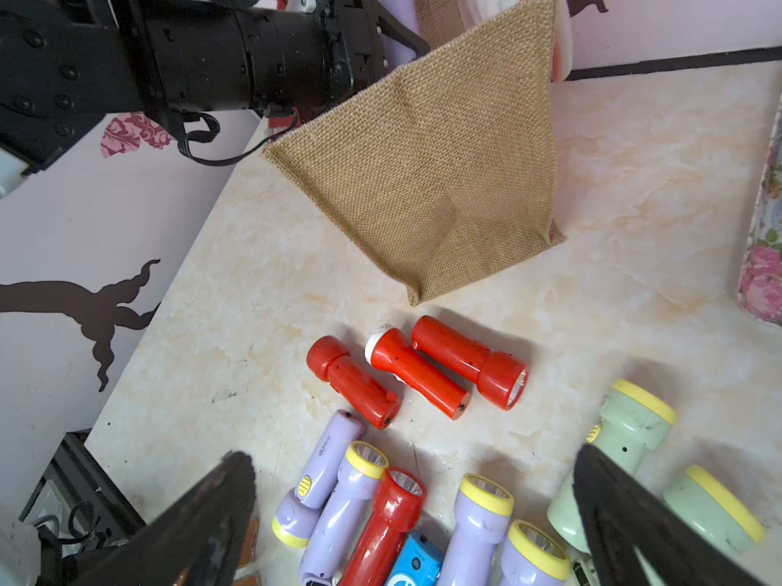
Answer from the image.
Q: After going 11 inches forward, am I still short of the floral tray at <778, 243>?
A: No
B: Yes
A: A: No
Q: is the floral tray at <778, 243> on the gripper's right side
A: Yes
B: No
A: A: Yes
